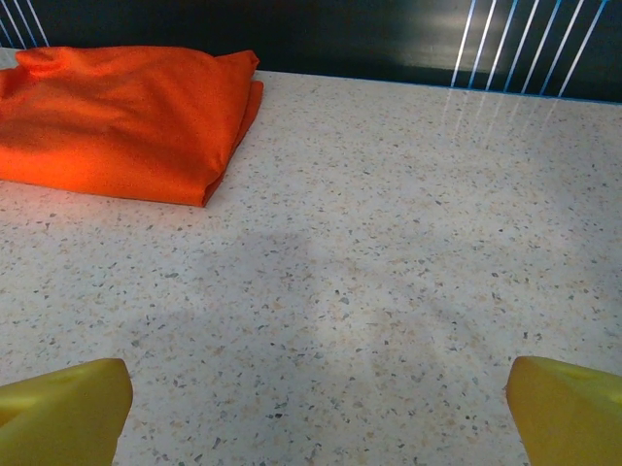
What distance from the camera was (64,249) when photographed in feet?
0.776

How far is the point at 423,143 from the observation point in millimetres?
318

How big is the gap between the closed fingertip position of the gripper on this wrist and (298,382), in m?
0.092

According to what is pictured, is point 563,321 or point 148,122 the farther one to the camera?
point 148,122

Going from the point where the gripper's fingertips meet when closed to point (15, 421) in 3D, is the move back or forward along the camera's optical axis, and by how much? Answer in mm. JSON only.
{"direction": "back", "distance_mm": 30}

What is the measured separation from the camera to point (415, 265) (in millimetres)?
227

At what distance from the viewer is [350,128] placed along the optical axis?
0.334 m

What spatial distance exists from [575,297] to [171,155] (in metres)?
0.270

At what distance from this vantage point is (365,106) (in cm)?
36.2

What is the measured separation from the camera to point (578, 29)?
0.354 metres

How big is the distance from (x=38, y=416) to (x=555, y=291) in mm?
237

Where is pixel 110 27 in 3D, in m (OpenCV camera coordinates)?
(-0.241, -0.250, 0.449)

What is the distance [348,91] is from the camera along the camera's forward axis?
382 mm

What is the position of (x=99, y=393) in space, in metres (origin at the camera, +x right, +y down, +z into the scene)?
(-0.047, 0.034, 0.083)

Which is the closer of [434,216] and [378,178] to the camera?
[434,216]

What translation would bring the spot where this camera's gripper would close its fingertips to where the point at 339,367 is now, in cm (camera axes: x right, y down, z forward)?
(1.2, 2.8, 9.0)

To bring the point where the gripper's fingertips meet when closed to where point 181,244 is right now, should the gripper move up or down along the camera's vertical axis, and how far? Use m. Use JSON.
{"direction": "up", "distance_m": 0.030}

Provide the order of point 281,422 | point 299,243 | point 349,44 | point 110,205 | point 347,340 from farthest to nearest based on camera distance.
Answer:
point 349,44, point 110,205, point 299,243, point 347,340, point 281,422

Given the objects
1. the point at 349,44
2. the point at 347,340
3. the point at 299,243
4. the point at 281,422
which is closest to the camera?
the point at 281,422

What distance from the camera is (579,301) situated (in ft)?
0.685

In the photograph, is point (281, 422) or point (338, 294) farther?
point (338, 294)

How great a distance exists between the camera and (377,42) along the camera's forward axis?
1.310 ft

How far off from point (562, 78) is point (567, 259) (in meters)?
0.257

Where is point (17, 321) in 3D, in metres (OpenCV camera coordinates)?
(-0.157, 0.045, 0.200)

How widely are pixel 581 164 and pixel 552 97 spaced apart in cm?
14.3

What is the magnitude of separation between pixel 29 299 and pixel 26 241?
0.169ft

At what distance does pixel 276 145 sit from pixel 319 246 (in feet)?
0.389
